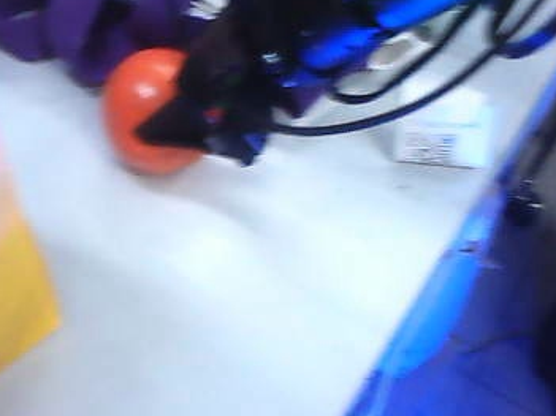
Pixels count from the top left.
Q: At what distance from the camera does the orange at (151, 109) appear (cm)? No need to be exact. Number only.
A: 41
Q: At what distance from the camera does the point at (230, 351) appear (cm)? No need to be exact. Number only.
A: 40
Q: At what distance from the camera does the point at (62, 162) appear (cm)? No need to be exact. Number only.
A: 46
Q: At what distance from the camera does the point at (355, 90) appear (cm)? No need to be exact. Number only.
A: 53
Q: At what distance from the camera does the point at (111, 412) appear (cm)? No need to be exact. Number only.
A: 37
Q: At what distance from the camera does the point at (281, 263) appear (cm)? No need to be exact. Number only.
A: 44
